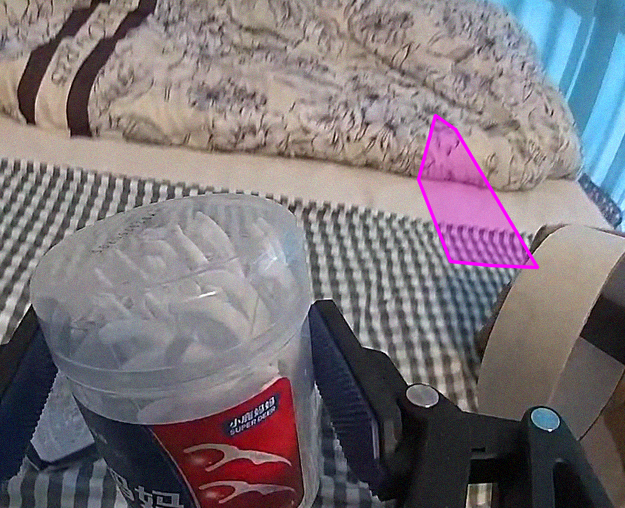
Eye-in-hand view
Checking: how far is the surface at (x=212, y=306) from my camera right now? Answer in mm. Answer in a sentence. It's roughly 88 millimetres from the lens.
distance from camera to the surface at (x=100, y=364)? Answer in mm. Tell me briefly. Maybe 85 millimetres.
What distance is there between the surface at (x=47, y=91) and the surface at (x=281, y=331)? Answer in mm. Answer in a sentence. I'd say 649 millimetres.
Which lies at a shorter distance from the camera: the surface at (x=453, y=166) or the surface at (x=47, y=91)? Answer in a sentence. It looks like the surface at (x=47, y=91) is nearer.
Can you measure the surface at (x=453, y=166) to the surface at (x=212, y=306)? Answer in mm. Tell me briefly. About 686 millimetres apart.
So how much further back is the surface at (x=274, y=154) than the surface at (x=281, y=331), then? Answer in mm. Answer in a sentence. My estimate is 564 millimetres.
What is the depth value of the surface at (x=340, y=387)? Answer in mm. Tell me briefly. 100 millimetres from the camera.
